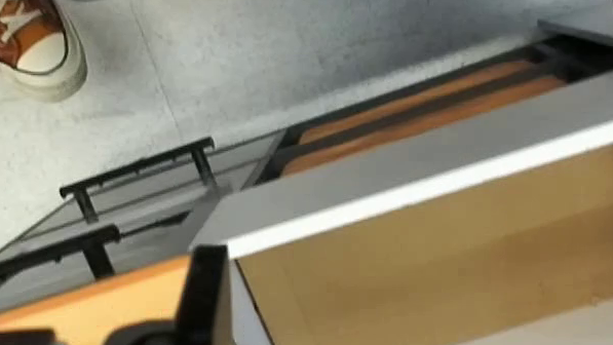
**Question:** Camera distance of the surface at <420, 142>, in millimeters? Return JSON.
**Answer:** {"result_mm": 590}

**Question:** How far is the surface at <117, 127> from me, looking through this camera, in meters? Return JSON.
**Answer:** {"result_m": 1.04}

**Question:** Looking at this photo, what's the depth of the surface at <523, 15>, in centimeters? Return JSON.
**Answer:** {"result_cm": 94}

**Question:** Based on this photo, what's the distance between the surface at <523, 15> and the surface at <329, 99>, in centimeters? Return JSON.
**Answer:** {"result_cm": 26}

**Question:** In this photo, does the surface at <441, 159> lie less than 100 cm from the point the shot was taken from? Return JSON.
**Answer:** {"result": true}

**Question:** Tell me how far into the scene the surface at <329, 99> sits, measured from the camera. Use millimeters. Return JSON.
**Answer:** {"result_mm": 991}

